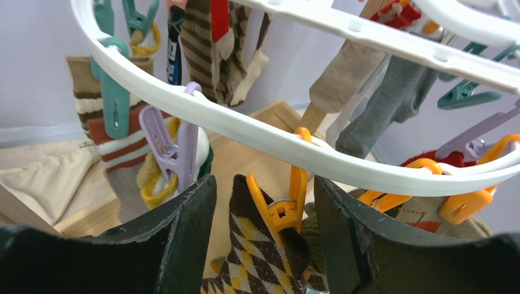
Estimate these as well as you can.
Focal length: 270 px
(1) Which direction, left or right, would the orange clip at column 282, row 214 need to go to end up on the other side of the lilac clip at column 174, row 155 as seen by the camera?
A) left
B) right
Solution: A) left
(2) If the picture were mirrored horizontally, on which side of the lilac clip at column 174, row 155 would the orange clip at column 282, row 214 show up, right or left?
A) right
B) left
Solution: B) left
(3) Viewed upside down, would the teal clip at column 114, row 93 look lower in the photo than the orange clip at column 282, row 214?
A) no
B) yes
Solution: B) yes
